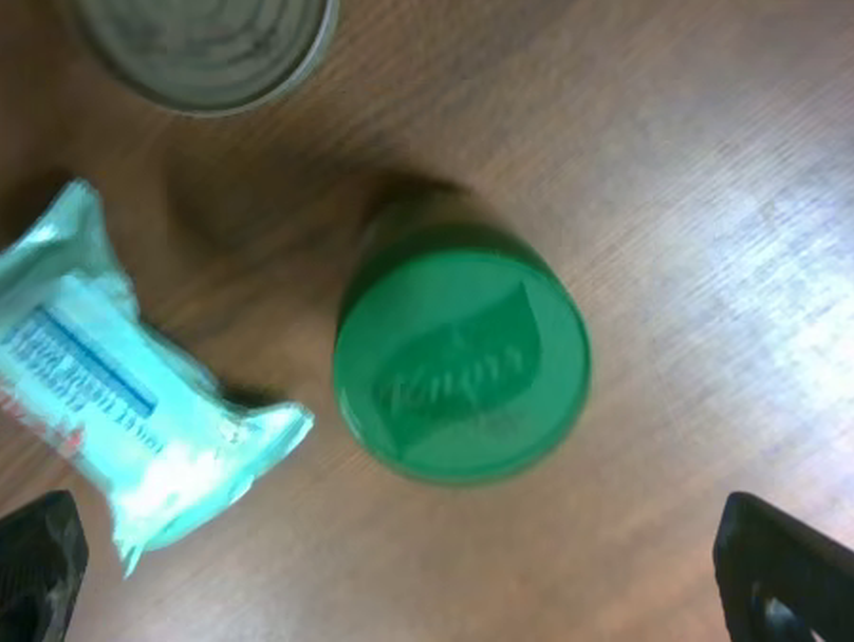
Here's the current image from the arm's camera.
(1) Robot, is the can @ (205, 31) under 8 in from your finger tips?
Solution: Yes.
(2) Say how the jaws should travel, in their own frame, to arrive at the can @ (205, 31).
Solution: Left by 2.2 in, then up by 2.7 in, then forward by 4.6 in.
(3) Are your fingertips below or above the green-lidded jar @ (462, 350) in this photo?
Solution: Below.
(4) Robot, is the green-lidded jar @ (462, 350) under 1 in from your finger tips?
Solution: No.
